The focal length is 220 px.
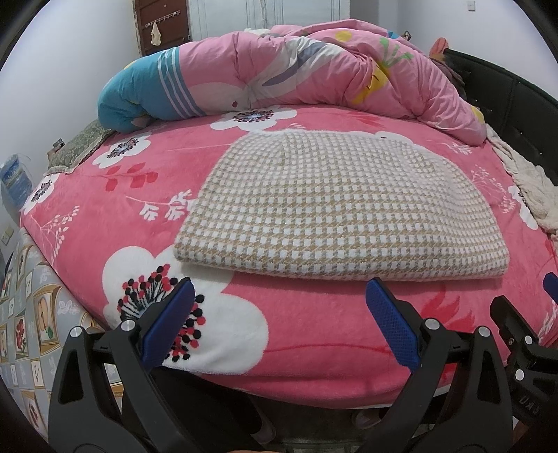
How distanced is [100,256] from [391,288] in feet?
1.342

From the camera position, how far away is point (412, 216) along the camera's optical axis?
20.9 centimetres

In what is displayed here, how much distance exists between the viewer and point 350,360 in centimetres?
16.9

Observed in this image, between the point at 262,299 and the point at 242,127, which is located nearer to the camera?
the point at 262,299

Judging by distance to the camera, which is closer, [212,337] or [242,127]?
[212,337]

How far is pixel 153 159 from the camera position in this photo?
0.438m

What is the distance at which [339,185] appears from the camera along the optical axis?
9.70 inches

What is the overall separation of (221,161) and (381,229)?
0.795 feet

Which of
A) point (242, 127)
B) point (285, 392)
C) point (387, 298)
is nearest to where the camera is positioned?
point (387, 298)

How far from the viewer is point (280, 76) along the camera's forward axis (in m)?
0.549

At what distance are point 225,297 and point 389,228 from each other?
0.189m

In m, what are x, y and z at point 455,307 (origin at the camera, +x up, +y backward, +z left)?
(-0.105, -0.181, -0.214)

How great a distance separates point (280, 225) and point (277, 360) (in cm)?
14.2

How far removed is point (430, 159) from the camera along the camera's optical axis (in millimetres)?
293

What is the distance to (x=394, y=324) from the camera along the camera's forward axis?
0.244 ft

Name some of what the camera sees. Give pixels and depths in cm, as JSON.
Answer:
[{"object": "pink flower blanket", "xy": [105, 209], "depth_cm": 32.2}]

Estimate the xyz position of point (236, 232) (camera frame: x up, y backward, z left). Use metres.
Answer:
(-0.012, -0.228, 0.047)

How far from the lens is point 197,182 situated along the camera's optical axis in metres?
0.354
